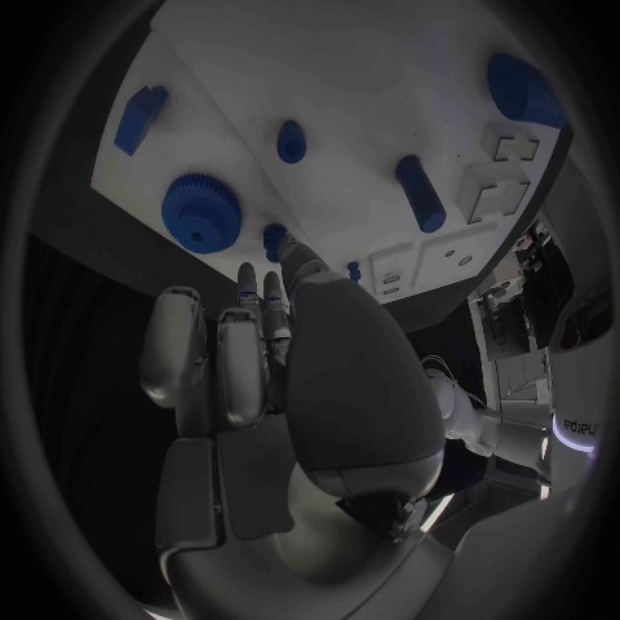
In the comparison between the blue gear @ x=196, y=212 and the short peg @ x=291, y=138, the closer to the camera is the short peg.
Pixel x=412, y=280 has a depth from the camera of 9.6 inches.
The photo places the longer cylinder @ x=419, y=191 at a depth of 2.9 inches.
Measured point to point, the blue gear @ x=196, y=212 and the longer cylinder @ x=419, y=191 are 5.3 inches apart.
